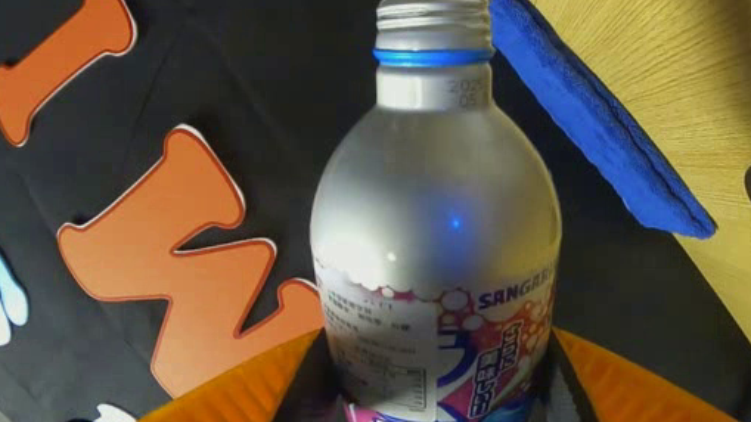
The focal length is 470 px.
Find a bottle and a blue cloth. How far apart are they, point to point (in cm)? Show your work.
Bottle: at (434, 202), depth: about 9.4 cm
Blue cloth: at (585, 106), depth: about 45.0 cm
Difference in the image plane: about 16.4 cm
Depth difference = 45.0 - 9.4 = 35.6 cm
Straight-line distance = sqrt(difference in the image plane^2 + depth difference^2) = sqrt(16.4^2 + 35.6^2) = 39.2 cm
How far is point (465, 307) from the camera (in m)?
0.092
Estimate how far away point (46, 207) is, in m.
0.553
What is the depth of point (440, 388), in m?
0.098
